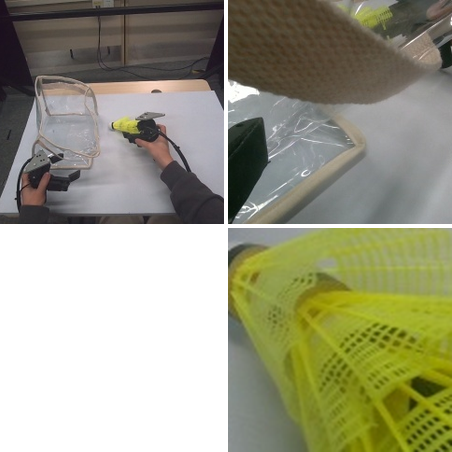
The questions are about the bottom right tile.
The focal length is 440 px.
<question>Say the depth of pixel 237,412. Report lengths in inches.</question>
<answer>5.3 inches</answer>
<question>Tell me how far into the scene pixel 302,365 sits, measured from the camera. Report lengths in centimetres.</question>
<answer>9.8 centimetres</answer>
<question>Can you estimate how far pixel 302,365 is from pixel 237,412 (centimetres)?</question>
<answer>4.5 centimetres</answer>
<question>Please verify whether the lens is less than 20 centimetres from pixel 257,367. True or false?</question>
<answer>true</answer>
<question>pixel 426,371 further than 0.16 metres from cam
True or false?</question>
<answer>false</answer>
